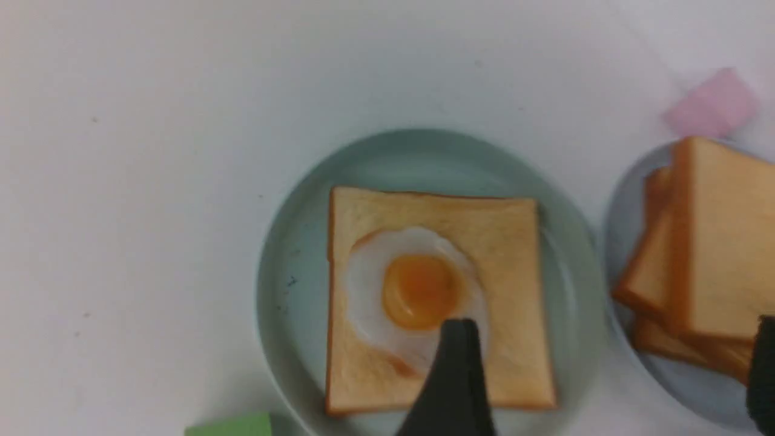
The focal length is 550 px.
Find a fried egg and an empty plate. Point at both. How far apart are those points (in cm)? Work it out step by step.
Fried egg: at (417, 290), depth ≈ 25.9 cm
Empty plate: at (284, 266), depth ≈ 27.5 cm
Difference in the image plane ≈ 6.7 cm
Depth difference = 27.5 − 25.9 = 1.6 cm
Distance = √(difference in the image plane² + depth difference²) = √(6.7² + 1.6²) = 6.9 cm
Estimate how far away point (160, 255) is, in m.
0.282
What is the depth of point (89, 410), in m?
0.254
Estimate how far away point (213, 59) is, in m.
0.321
